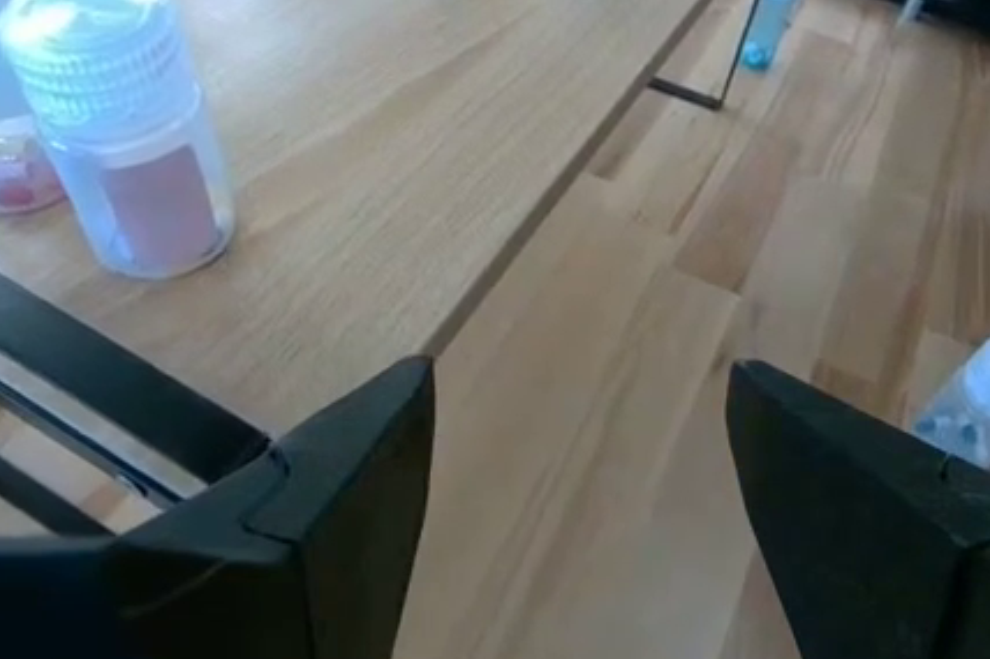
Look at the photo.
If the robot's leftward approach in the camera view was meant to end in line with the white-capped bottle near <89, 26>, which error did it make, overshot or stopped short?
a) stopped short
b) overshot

a

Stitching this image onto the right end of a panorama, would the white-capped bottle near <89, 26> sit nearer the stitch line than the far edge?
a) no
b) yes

b

